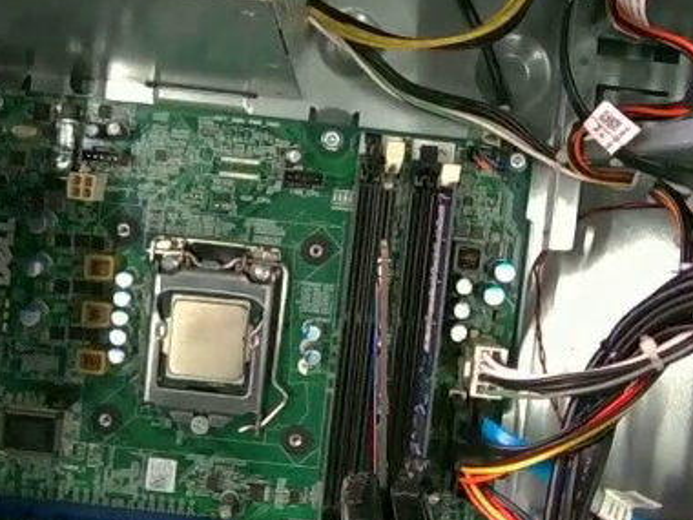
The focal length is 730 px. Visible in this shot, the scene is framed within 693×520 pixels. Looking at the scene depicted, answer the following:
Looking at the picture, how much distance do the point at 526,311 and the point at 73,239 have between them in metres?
0.183

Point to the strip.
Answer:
(383, 342)

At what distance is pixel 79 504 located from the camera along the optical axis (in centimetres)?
28.7

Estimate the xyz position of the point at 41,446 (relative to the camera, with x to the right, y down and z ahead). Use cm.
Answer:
(-11.9, 7.3, 28.5)

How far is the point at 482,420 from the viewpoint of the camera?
0.264 m

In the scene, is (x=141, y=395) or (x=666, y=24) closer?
(x=666, y=24)

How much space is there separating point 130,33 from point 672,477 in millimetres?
278

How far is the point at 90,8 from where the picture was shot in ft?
0.522

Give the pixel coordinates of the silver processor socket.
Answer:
(212, 342)

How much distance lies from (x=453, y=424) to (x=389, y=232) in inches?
2.95

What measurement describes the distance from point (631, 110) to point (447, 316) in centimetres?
10.1

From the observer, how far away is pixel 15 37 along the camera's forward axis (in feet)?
0.689

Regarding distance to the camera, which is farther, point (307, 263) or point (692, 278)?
point (307, 263)

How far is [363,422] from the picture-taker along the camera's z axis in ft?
0.934

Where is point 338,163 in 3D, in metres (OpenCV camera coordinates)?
(-0.003, -0.038, 0.279)

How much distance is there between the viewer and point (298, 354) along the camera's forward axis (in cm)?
28.6

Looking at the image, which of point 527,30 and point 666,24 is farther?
point 527,30

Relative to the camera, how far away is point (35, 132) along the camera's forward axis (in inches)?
10.84

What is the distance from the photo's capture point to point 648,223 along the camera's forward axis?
0.983ft
